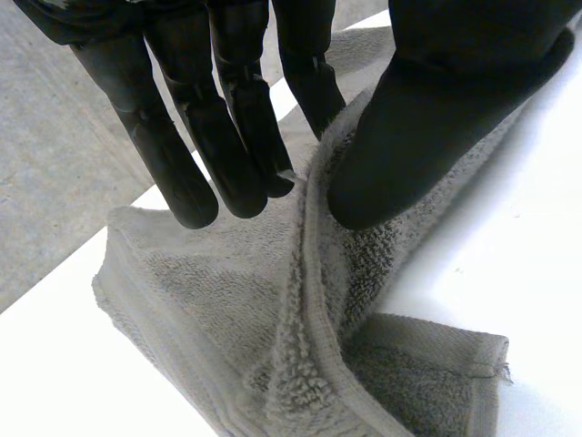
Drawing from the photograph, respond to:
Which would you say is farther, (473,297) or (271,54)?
(271,54)

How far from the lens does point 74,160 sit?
0.58 meters

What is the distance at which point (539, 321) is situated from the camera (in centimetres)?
24.4

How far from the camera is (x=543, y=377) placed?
0.22 metres

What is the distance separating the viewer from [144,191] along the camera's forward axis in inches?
25.75

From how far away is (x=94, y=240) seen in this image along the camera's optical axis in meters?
0.58

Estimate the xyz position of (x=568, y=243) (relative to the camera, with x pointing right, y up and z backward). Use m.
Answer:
(0.222, -0.018, -0.284)

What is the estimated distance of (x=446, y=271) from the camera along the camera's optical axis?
0.982ft

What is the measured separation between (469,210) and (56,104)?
61.1 cm

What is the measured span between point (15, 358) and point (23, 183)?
27.0 cm

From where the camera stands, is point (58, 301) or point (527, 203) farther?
point (58, 301)

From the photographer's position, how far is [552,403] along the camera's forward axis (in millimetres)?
207

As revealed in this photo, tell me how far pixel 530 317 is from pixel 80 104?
665 mm

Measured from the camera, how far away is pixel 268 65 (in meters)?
0.81

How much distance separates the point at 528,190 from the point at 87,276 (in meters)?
0.54

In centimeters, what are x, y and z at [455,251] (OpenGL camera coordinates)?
(14.3, -2.7, -31.2)

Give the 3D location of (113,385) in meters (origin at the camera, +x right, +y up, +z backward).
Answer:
(-0.163, -0.149, -0.322)

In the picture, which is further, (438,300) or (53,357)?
(53,357)

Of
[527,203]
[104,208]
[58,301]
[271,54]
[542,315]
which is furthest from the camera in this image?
[271,54]

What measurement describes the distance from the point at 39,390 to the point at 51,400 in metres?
0.03

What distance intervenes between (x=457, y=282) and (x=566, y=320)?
0.238ft

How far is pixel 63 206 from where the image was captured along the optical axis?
1.887 feet

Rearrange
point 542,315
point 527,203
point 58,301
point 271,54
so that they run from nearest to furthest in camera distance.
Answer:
point 542,315 < point 527,203 < point 58,301 < point 271,54
